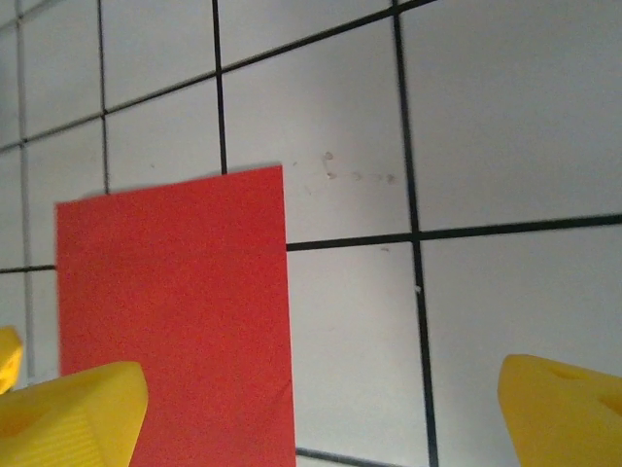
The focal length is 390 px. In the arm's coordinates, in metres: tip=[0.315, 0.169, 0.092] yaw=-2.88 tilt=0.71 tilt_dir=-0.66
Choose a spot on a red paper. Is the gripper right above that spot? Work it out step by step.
Red paper: at (173, 269)
Going straight down, the gripper lands at: (404, 329)
Gap right in the image ≈ -0.135 m
Gap up in the image ≈ 0.027 m
Image right, in the arm's axes = (cos(yaw), sin(yaw)) = (cos(-2.88), sin(-2.88)) = (-0.966, -0.259)
Image up, in the arm's axes = (-sin(yaw), cos(yaw)) = (0.259, -0.966)
Move = gap right × image right + gap up × image up = -0.135 × (-0.966, -0.259) + 0.027 × (0.259, -0.966) = (0.137, 0.009) m
Target = tip + move = (0.315, 0.169) + (0.137, 0.009) = (0.452, 0.178) m
Length of the move = √(0.137² + 0.009²) = 0.137 m
Lined up (within 0.02 m)? 0.137 ≥ 0.02, so no
